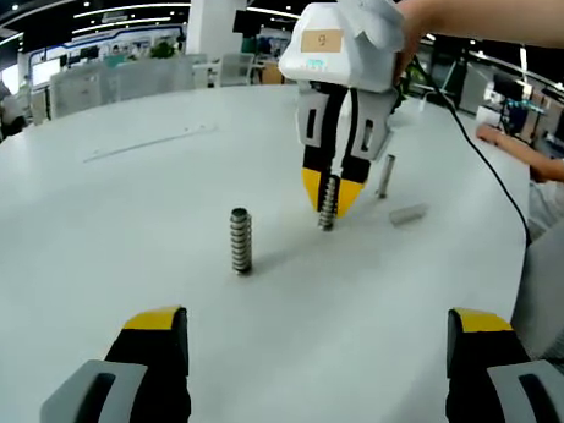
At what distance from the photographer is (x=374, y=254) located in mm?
234

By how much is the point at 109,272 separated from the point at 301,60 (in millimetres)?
225

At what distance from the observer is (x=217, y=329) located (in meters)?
0.162

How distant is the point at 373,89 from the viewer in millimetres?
151

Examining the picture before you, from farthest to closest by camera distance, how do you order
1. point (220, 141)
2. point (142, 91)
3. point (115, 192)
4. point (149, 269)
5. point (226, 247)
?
point (142, 91) > point (220, 141) > point (115, 192) > point (226, 247) > point (149, 269)

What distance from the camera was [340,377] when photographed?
0.447ft

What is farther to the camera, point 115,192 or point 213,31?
point 213,31

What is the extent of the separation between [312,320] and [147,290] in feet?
0.429

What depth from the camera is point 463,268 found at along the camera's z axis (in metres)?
0.216

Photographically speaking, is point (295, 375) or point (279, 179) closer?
point (295, 375)

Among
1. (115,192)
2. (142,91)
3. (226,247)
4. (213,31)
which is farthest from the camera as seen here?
(213,31)

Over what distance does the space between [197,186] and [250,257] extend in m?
0.157

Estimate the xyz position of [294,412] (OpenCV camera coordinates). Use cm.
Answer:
(0.3, 11.7, 11.6)

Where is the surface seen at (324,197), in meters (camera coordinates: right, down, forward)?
(0.042, -0.014, 0.249)

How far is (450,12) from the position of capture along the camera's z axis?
145 millimetres

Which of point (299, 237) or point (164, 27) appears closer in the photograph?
point (299, 237)

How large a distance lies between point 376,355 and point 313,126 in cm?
19.0

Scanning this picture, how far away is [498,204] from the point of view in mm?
340

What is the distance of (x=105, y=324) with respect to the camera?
0.147 meters

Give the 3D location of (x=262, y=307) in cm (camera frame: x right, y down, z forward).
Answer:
(-1.6, 7.1, 18.2)

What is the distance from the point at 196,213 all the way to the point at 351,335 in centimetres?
19.7

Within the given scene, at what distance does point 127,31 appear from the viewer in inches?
159.69

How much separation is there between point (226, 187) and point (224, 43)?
5308mm
